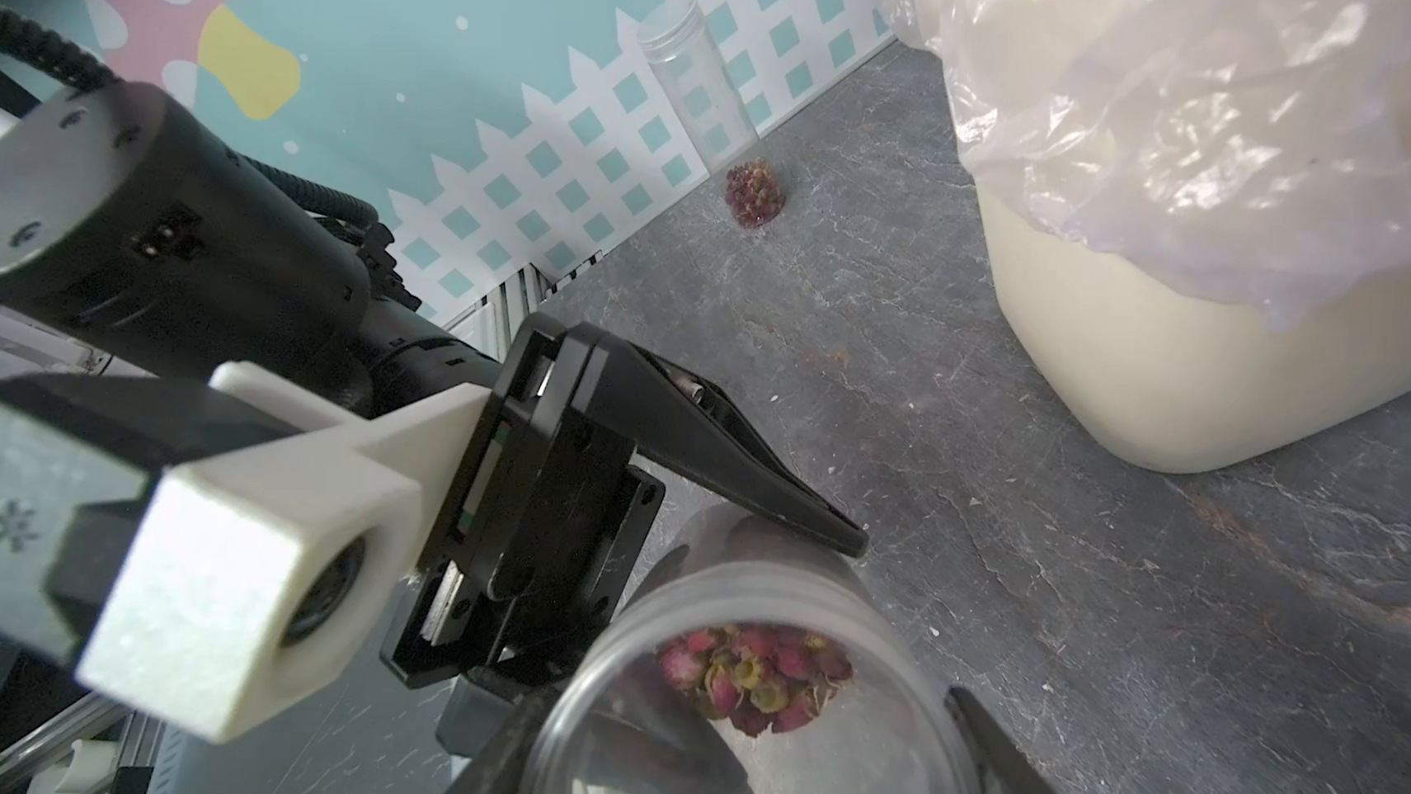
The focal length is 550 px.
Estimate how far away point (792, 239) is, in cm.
51.7
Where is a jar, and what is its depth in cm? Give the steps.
Location: (679, 48)
Edges: (683, 126), (741, 99)
Size in pixels = √((741 − 683)² + (126 − 99)²) = 64 px
Real size ≈ 5.4 cm
Depth = focal length × real size / size in pixels = 550 × 5.4 / 64 = 46.4 cm
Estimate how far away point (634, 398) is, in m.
0.135
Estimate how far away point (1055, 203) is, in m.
0.143
